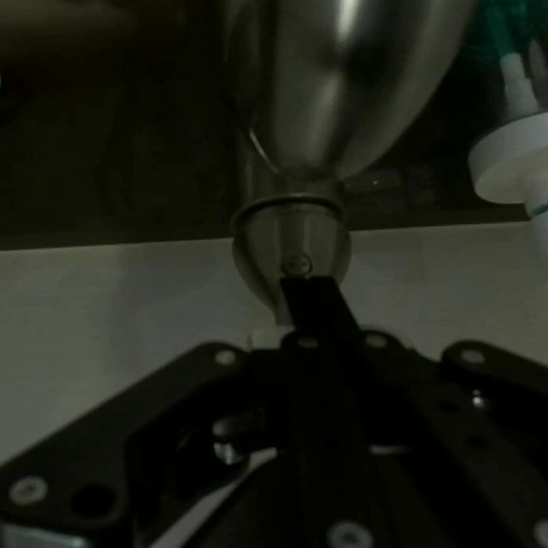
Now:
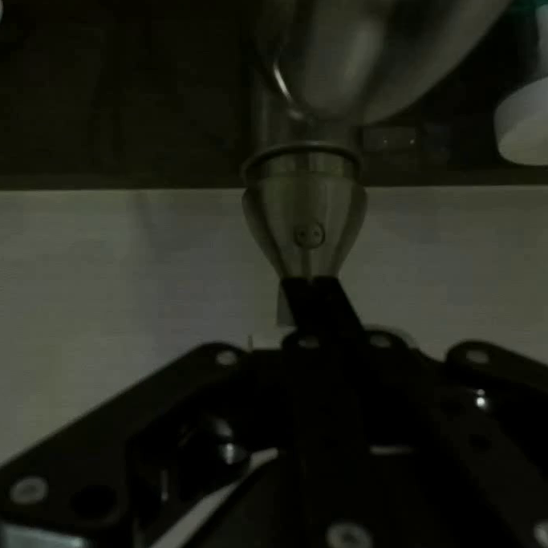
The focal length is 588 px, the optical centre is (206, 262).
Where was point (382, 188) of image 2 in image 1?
[366, 231]
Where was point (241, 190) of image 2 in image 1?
[231, 239]
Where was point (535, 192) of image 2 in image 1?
[513, 230]
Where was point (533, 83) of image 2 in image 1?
[502, 127]
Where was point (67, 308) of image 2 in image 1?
[69, 362]
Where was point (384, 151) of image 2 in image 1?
[369, 195]
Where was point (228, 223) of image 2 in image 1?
[222, 271]
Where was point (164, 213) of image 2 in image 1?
[160, 264]
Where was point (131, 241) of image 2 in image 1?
[129, 293]
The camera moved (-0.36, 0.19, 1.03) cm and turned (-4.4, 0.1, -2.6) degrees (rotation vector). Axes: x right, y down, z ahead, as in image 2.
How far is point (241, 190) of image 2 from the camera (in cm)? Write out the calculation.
In image 1: (231, 239)
Lens distortion: small
Without the rotation = (231, 239) rotated by (4.4, -0.1, 2.6) degrees = (232, 195)
Shift in x = 232 - 241 = -9 px, too small to triangulate
Depth by eye ~ 34.5 cm
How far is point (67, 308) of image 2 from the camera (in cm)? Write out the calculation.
In image 1: (69, 362)
Lens distortion: small
Without the rotation = (69, 362) rotated by (4.4, -0.1, 2.6) degrees = (66, 310)
Shift in y = 310 - 308 = 2 px, too small to triangulate
Depth by eye ~ 33.9 cm
